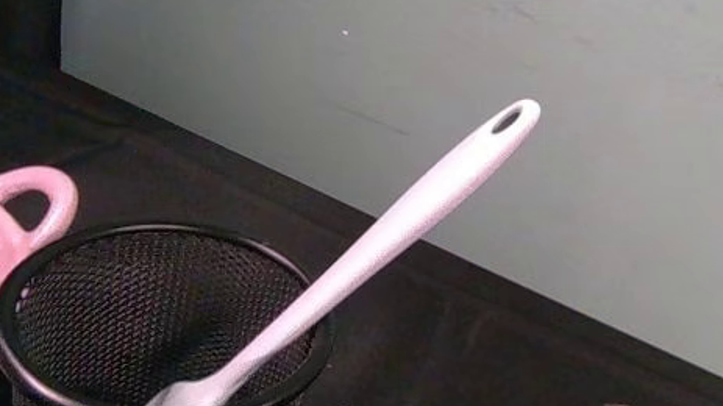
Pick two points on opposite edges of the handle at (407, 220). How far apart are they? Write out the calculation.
True size ≈ 12.9 cm
Edges: (223, 388), (536, 103)
Size in pixels = √((536 − 223)² + (388 − 103)²) = 423 px
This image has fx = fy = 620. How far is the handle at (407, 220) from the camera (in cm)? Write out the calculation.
Depth = focal length × true size ÷ size in pixels = 620 × 12.9 ÷ 423 = 18.9 cm
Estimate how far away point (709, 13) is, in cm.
61.2
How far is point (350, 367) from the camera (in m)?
0.327
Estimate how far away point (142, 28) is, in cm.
82.3
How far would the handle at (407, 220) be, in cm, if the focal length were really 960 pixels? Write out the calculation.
Depth = focal length × true size ÷ size in pixels = 960 × 12.9 ÷ 423 = 29.3 cm
